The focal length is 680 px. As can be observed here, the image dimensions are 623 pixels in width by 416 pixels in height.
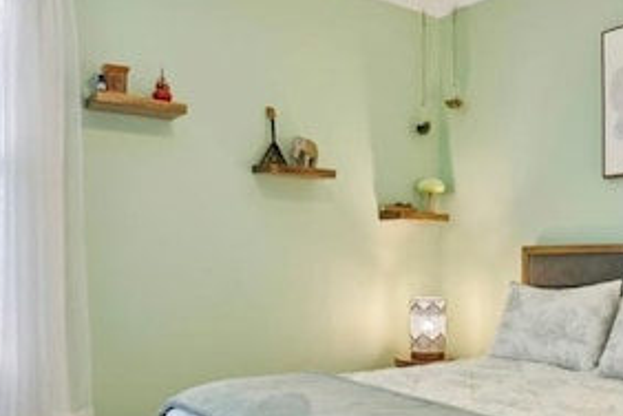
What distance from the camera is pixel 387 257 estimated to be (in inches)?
170

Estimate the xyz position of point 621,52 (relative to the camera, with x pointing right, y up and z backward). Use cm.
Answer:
(161, 80, -342)

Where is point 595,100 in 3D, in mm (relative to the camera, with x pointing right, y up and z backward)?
(1548, 577, -3587)

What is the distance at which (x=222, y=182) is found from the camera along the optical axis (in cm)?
375

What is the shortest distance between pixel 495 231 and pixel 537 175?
448 millimetres

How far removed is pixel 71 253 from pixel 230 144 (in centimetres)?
102

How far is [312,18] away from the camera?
13.6ft

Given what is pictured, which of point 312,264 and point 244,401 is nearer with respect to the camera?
point 244,401

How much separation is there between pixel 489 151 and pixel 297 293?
1505 millimetres

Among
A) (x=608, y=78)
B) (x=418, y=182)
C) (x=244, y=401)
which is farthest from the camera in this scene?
(x=418, y=182)

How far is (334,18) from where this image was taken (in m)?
4.22

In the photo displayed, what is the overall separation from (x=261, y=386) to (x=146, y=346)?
130 centimetres

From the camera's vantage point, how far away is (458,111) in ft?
14.7

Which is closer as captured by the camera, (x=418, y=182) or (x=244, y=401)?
(x=244, y=401)

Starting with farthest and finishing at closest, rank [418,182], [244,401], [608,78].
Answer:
1. [418,182]
2. [608,78]
3. [244,401]

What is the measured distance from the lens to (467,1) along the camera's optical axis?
4.43m

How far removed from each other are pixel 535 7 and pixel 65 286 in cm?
299

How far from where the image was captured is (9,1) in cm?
320

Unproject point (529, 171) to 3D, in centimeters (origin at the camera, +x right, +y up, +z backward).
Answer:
(131, 21, -395)

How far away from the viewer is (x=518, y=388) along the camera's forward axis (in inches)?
97.4

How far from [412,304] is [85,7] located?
2.36 meters

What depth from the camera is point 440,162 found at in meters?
4.58

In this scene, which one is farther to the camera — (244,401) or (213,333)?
(213,333)
